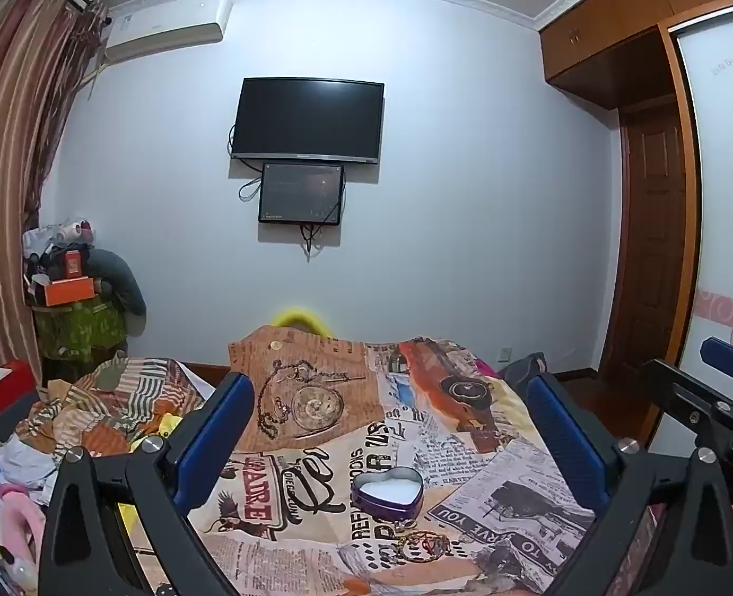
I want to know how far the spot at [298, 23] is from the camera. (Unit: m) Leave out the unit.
1.30

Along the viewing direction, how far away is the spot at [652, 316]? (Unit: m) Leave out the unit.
1.43

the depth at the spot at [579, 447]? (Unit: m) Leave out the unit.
0.07

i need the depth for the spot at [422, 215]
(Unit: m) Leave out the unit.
1.62

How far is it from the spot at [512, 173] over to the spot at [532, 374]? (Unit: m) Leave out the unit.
1.14

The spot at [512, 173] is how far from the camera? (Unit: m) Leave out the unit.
1.63

